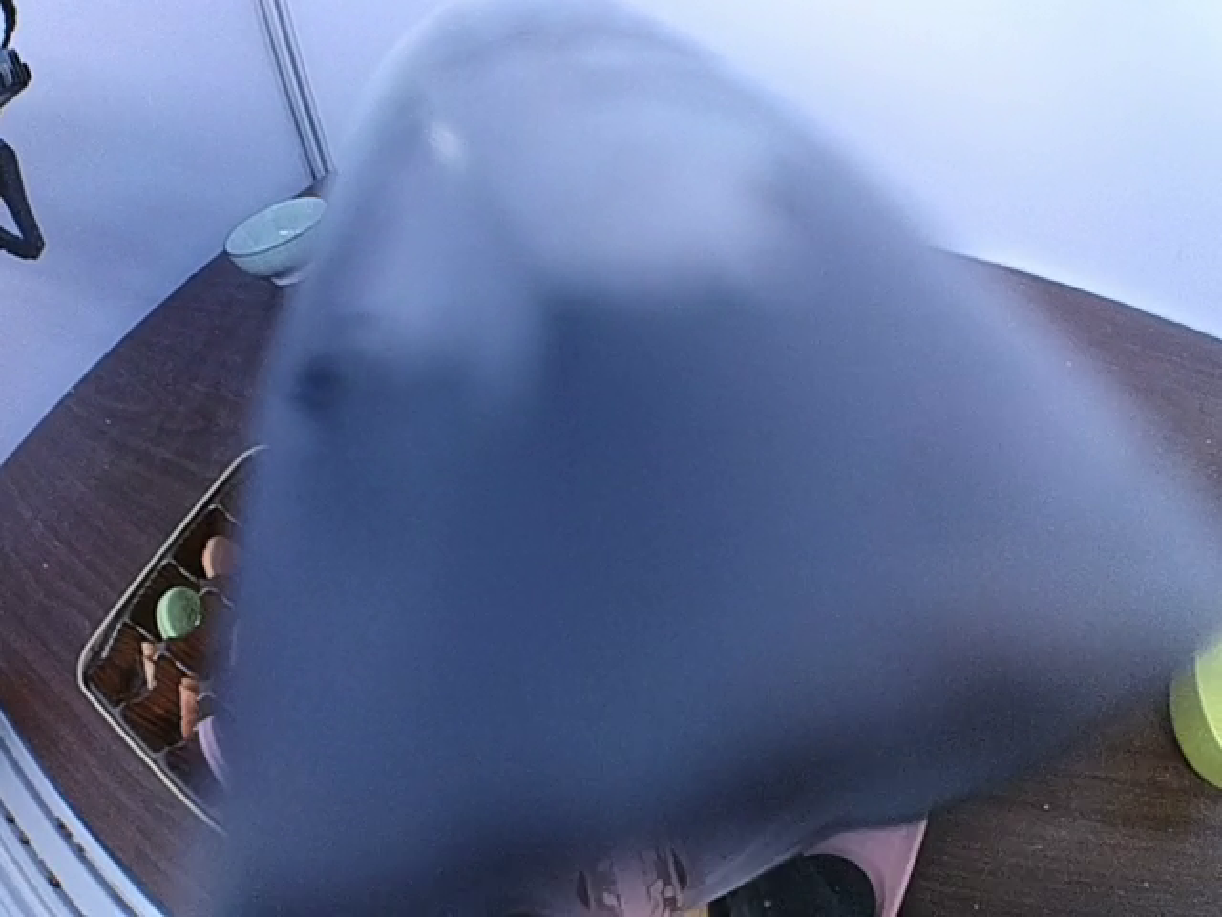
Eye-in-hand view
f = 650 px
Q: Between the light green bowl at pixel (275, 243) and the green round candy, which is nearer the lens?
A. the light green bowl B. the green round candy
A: B
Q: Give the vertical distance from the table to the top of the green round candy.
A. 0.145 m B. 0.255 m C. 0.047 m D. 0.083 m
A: C
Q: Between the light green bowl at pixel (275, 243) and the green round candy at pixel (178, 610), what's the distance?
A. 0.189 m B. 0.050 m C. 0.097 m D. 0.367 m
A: D
